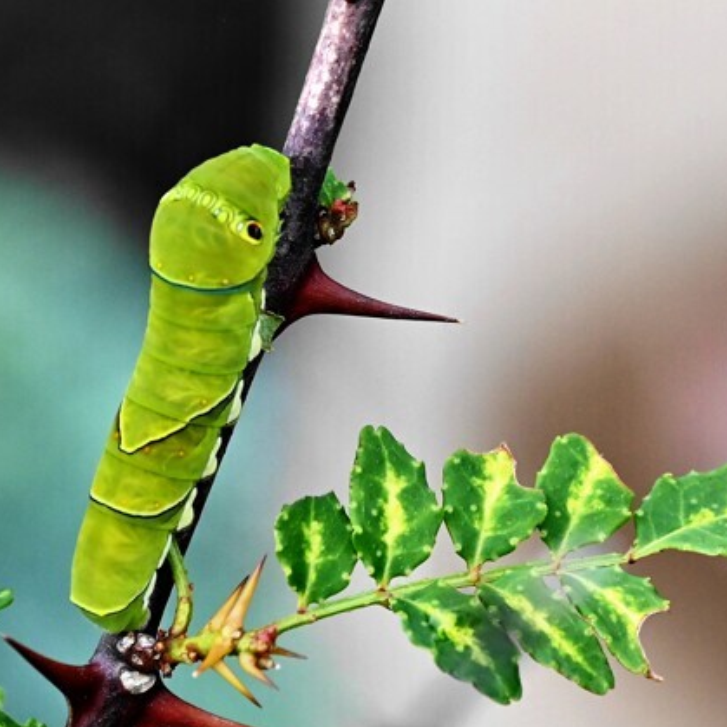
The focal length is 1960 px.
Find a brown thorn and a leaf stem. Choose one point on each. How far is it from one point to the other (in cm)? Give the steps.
Brown thorn: at (344, 302), depth ≈ 15.8 cm
Leaf stem: at (446, 582), depth ≈ 15.4 cm
Offset across the image ≈ 2.4 cm
Depth offset = 15.8 - 15.4 = 0.4 cm
Straight-line distance = √(offset across the image² + depth offset²) = √(2.4² + 0.4²) = 2.4 cm
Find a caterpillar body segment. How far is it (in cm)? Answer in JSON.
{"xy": [181, 377], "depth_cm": 15.7}
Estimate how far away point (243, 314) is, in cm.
15.6
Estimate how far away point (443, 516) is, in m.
0.158
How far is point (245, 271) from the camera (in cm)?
15.5
